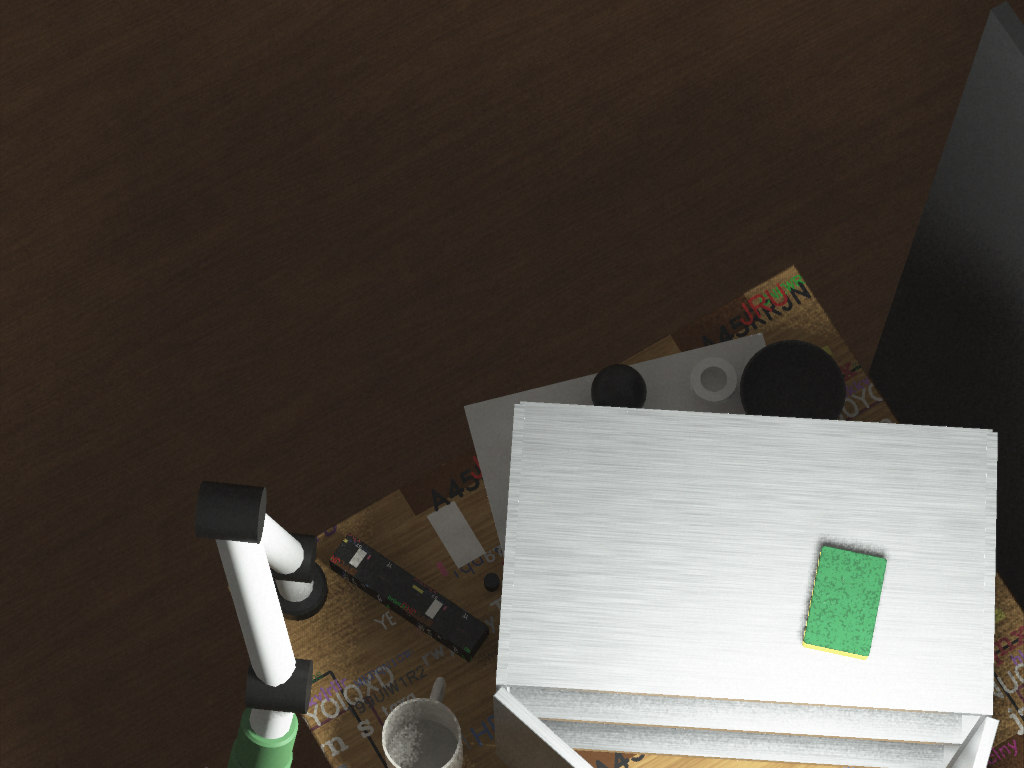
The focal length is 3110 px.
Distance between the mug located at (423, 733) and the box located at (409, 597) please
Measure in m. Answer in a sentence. The direct distance between the mug located at (423, 733) and the box located at (409, 597) works out to 0.16 m.
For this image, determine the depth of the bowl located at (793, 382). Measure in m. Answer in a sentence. From where the picture was taken, the bowl located at (793, 382) is about 3.73 m away.
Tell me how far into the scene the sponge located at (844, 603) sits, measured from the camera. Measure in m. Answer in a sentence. The z-distance from the camera to the sponge located at (844, 603) is 3.29 m.
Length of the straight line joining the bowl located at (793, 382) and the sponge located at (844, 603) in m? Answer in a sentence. As the crow flies, the bowl located at (793, 382) to the sponge located at (844, 603) is 0.50 m.
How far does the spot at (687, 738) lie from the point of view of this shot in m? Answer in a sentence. The distance from the camera to the spot at (687, 738) is 3.59 m.
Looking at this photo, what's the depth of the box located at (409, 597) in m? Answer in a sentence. The camera sees the box located at (409, 597) at a depth of 3.62 m.
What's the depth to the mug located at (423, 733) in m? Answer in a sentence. The camera depth at the mug located at (423, 733) is 3.61 m.
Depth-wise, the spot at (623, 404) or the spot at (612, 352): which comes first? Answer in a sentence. Between the spot at (623, 404) and the spot at (612, 352), the lens is nearest to the spot at (623, 404).
